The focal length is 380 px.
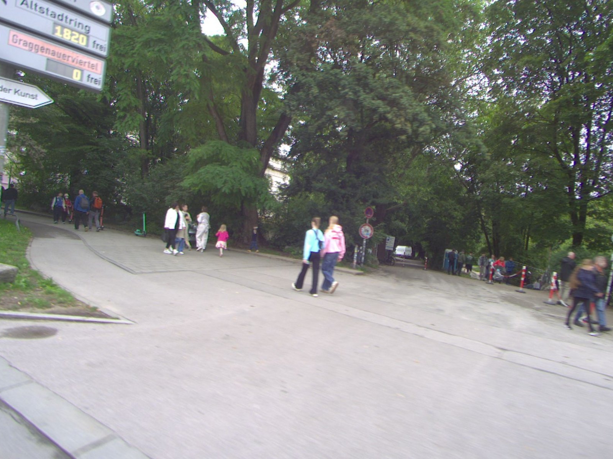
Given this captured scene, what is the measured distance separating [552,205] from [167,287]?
68.7 ft

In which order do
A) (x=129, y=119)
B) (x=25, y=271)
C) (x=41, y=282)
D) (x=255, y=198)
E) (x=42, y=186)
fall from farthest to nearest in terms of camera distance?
(x=42, y=186) > (x=255, y=198) > (x=129, y=119) > (x=25, y=271) > (x=41, y=282)

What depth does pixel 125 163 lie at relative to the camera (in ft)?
77.7

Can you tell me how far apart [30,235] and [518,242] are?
3764 centimetres

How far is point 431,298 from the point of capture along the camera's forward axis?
9.78 metres

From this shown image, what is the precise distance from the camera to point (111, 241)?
1487 cm

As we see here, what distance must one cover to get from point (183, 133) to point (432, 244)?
42.7 meters

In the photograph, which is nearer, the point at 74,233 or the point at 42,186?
the point at 74,233

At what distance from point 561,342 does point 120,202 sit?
77.9ft

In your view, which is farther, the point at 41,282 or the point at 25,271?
the point at 25,271

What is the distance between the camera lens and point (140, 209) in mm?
20804

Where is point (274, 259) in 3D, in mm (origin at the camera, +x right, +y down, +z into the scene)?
(-1218, 1133, 14610)

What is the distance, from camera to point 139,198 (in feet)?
65.9

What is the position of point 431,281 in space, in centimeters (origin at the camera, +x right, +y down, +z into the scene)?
(461, 186, 1362)

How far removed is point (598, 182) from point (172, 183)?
1038 inches

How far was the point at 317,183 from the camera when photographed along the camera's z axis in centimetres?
1572

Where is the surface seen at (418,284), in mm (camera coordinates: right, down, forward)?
(3775, 1776, 12468)

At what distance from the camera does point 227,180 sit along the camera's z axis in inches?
541

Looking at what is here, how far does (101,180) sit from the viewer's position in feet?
74.9

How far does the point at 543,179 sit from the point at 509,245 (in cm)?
1756

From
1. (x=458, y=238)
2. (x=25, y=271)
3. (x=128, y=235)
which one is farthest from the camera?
(x=458, y=238)

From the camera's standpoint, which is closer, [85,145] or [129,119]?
[129,119]

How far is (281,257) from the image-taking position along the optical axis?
15126 millimetres
